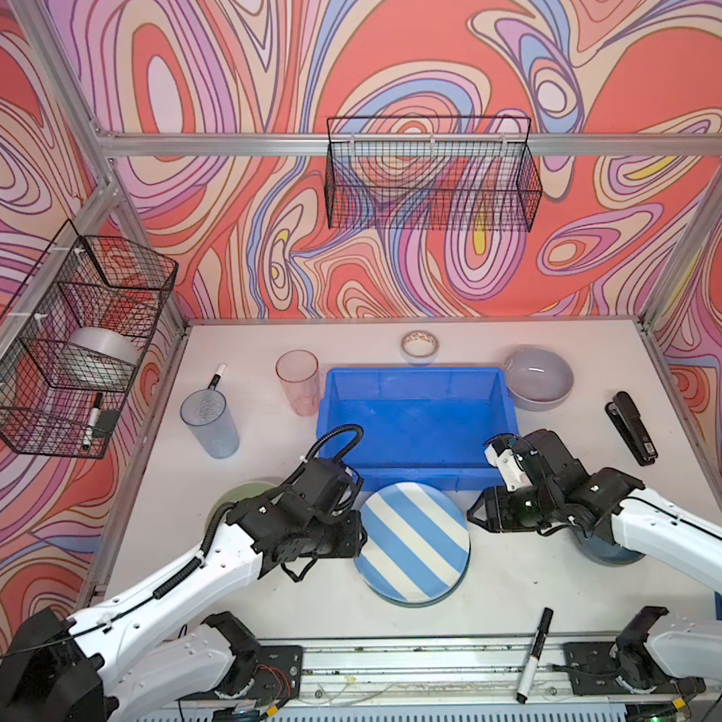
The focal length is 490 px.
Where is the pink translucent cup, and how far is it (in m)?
(297, 370), 0.970 m
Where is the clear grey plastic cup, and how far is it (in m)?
(205, 413), 0.979 m
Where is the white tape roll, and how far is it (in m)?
(101, 358), 0.711 m
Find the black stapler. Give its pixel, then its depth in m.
(623, 411), 1.011 m
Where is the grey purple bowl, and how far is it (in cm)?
(544, 378), 110.0 cm
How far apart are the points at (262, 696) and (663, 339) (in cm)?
116.4
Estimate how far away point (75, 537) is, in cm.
86.5
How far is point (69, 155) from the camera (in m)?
0.862
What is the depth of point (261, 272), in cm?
117.2
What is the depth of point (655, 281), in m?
1.223
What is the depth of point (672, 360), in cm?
121.6
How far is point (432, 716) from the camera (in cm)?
71.1
